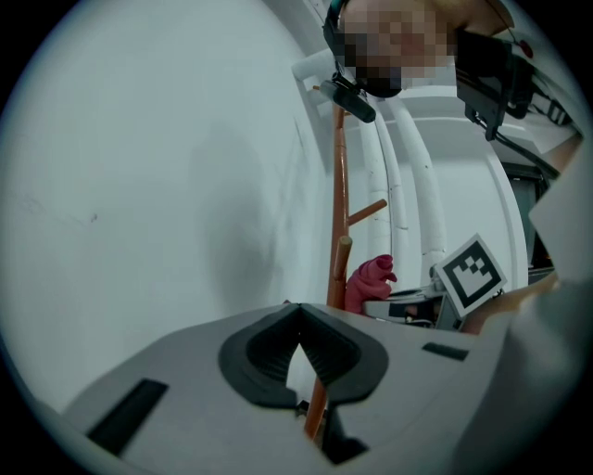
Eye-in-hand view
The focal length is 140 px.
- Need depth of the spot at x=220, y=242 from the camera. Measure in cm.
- 26.1 centimeters.
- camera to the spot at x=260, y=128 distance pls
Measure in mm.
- 322 millimeters.
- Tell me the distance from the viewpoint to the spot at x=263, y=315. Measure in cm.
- 8.4 centimeters.
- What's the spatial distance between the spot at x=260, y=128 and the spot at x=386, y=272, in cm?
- 44.1 centimeters.
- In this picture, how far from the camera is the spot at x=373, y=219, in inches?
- 16.1 inches.
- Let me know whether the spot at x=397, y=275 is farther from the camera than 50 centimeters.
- No.
